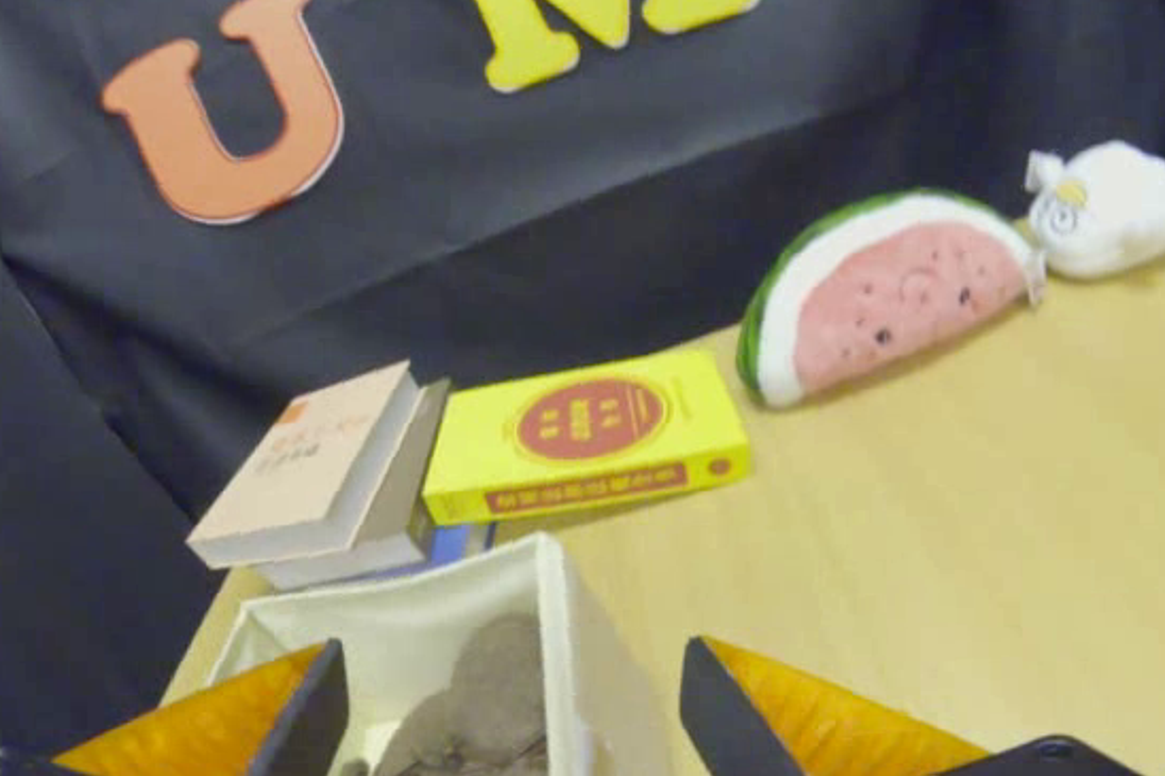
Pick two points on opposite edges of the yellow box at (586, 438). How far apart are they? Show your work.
True size ~ 26.8 cm
Edge pixels: (428, 469), (735, 410)
Apparent size = sqrt((735 - 428)**2 + (469 - 410)**2) = 313 px
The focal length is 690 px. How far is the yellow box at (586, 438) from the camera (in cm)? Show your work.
Distance from the camera = focal length * true size / apparent size = 690 * 26.8 / 313 = 59.1 cm
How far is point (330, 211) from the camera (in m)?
0.840
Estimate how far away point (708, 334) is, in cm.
82.4
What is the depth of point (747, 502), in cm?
50.4
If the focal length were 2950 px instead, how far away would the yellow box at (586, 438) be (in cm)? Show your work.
Distance from the camera = focal length * true size / apparent size = 2950 * 26.8 / 313 = 252.6 cm
